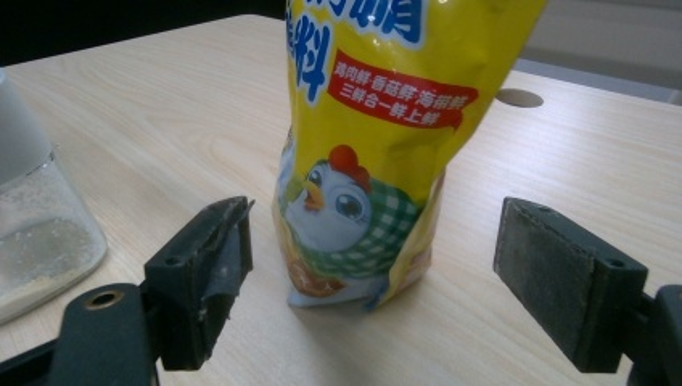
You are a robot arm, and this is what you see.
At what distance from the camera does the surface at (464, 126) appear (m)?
Approximately 0.090 m.
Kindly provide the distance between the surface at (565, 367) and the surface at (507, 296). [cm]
About 3.7 cm, straight-line.
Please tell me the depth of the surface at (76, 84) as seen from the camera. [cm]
The camera is 40.5 cm from the surface at (76, 84).
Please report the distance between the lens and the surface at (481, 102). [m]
Estimated at 0.085 m.
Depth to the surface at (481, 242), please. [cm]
Estimated at 20.4 cm.
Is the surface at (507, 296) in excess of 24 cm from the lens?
no
